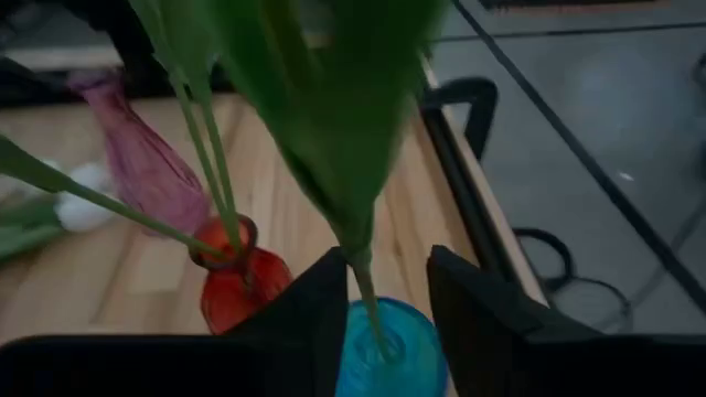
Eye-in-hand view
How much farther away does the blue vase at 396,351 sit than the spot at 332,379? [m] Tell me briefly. Just about 0.09 metres.
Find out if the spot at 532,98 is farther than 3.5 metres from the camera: no
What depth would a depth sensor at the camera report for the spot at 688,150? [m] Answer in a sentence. The spot at 688,150 sits about 1.68 metres away.
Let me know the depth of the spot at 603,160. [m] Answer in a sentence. I'd say 1.64 metres.
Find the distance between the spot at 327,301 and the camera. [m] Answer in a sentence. It's 0.07 metres away.
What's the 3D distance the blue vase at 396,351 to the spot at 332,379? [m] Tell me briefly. approx 0.10 metres
